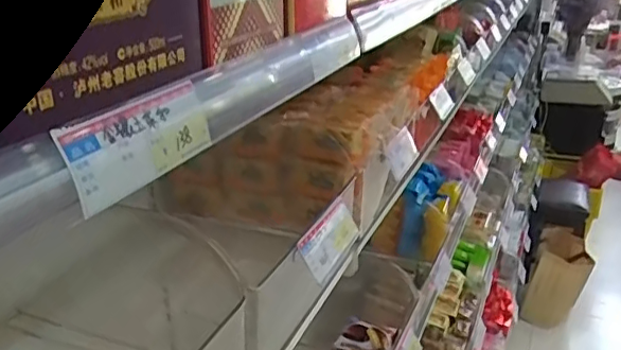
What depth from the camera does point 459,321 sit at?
1338mm

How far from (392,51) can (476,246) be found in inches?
32.46

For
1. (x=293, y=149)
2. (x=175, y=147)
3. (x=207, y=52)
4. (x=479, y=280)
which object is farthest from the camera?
(x=479, y=280)

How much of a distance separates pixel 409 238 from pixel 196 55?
0.94 meters

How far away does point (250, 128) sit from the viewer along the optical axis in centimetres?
70.5

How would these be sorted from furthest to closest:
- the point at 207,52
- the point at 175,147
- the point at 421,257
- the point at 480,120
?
the point at 480,120
the point at 421,257
the point at 207,52
the point at 175,147

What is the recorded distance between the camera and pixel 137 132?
0.977 ft

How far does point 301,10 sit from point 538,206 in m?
2.24

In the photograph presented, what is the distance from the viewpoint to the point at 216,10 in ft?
1.20

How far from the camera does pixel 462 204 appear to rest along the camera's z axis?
4.458 feet

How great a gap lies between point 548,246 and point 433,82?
5.908 feet

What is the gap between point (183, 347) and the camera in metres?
0.84

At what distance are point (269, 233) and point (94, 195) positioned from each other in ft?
1.57

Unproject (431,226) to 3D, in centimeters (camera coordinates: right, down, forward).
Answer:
(25.2, 10.7, 122.5)

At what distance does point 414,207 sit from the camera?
4.010 ft

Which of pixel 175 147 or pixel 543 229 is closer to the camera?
pixel 175 147

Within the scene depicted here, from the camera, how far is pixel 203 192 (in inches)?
30.49

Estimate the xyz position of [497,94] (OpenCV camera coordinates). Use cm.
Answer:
(72.5, -31.0, 228.5)

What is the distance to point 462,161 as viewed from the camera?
64.23 inches

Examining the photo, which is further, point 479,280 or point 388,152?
point 479,280

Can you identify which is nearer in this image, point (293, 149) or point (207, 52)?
point (207, 52)

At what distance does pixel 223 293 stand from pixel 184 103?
1.614 ft

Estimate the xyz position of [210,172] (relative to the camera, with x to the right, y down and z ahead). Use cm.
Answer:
(-12.7, -0.3, 74.7)
